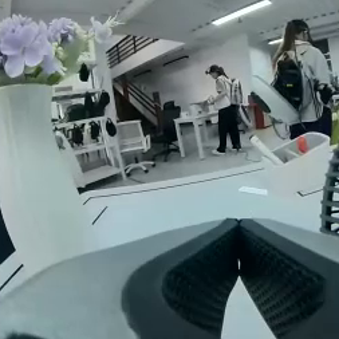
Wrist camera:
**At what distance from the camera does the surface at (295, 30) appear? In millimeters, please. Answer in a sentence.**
The range from the camera to the surface at (295, 30) is 1047 millimeters.

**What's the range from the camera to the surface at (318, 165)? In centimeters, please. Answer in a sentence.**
The camera is separated from the surface at (318, 165) by 30.9 centimeters.

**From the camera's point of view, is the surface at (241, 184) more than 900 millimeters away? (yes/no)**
no

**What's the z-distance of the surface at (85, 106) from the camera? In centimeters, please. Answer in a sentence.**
The camera is separated from the surface at (85, 106) by 298.0 centimeters.

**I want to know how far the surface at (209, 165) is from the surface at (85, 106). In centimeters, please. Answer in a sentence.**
The direct distance between the surface at (209, 165) and the surface at (85, 106) works out to 209.0 centimeters.

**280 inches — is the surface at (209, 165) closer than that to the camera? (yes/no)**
yes

